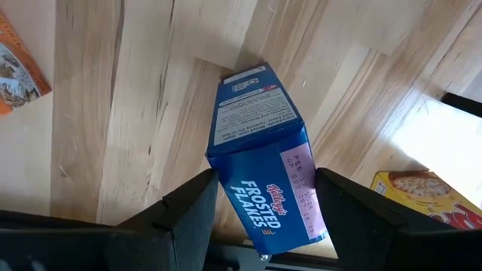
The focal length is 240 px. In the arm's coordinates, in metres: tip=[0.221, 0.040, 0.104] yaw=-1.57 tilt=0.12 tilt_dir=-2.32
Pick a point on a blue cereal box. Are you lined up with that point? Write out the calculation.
Blue cereal box: at (258, 153)
Where the gripper would land: (269, 177)
Gap right in the picture ≈ -0.006 m
Gap up in the picture ≈ 0.017 m
Picture right, in the arm's axes = (cos(yaw), sin(yaw)) = (cos(-1.57), sin(-1.57)) = (0.001, -1.000)
Picture up, in the arm's axes = (-sin(yaw), cos(yaw)) = (1.000, 0.001)
Move = gap right * picture right + gap up * picture up = -0.006 * (0.001, -1.000) + 0.017 * (1.000, 0.001) = (0.017, 0.006) m
Target = tip + move = (0.221, 0.040) + (0.017, 0.006) = (0.238, 0.046) m
Distance to move = sqrt(0.017^2 + 0.006^2) = 0.018 m
Lined up (within 0.02 m)? 0.018 < 0.02, so yes
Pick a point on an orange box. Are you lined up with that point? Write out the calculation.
Orange box: at (24, 86)
Where the gripper would land: (269, 177)
Gap right in the picture ≈ -0.159 m
Gap up in the picture ≈ 0.022 m
Picture right, in the arm's axes = (cos(yaw), sin(yaw)) = (cos(-1.57), sin(-1.57)) = (0.001, -1.000)
Picture up, in the arm's axes = (-sin(yaw), cos(yaw)) = (1.000, 0.001)
Move = gap right * picture right + gap up * picture up = -0.159 * (0.001, -1.000) + 0.022 * (1.000, 0.001) = (0.022, 0.159) m
Target = tip + move = (0.221, 0.040) + (0.022, 0.159) = (0.243, 0.199) m
Distance to move = sqrt(0.022^2 + 0.159^2) = 0.161 m
Lined up (within 0.02 m)? 0.161 >= 0.02, so no
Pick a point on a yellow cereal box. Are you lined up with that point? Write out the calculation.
Yellow cereal box: at (416, 188)
Where the gripper would land: (269, 177)
Gap right in the picture ≈ 0.176 m
Gap up in the picture ≈ -0.094 m
Picture right, in the arm's axes = (cos(yaw), sin(yaw)) = (cos(-1.57), sin(-1.57)) = (0.001, -1.000)
Picture up, in the arm's axes = (-sin(yaw), cos(yaw)) = (1.000, 0.001)
Move = gap right * picture right + gap up * picture up = 0.176 * (0.001, -1.000) + (-0.094) * (1.000, 0.001) = (-0.094, -0.176) m
Target = tip + move = (0.221, 0.040) + (-0.094, -0.176) = (0.127, -0.136) m
Distance to move = sqrt((-0.094)^2 + (-0.176)^2) = 0.200 m
Lined up (within 0.02 m)? 0.200 >= 0.02, so no
